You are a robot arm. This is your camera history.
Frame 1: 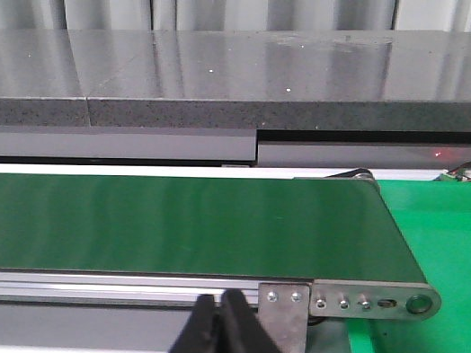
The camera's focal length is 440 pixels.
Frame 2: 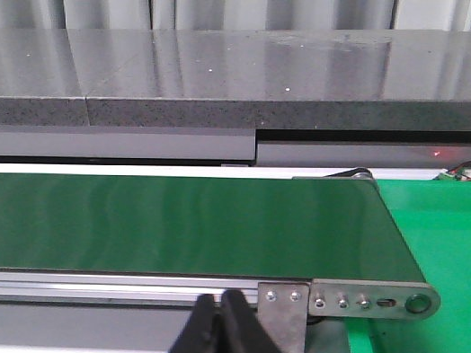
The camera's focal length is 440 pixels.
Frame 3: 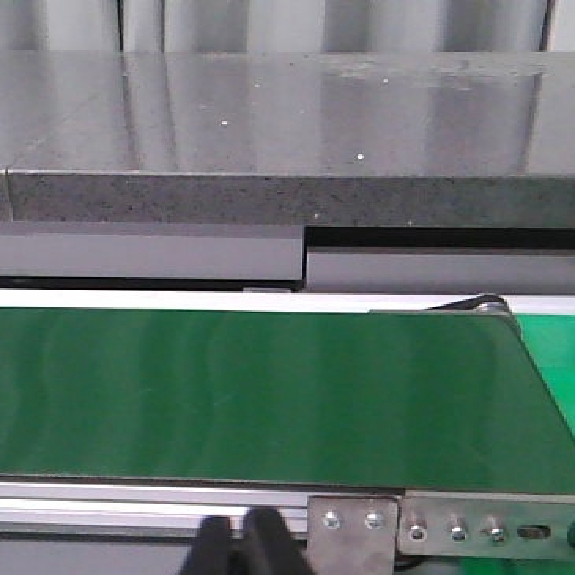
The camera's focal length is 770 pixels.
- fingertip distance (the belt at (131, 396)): 242 millimetres
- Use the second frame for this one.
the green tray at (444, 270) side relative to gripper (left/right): right
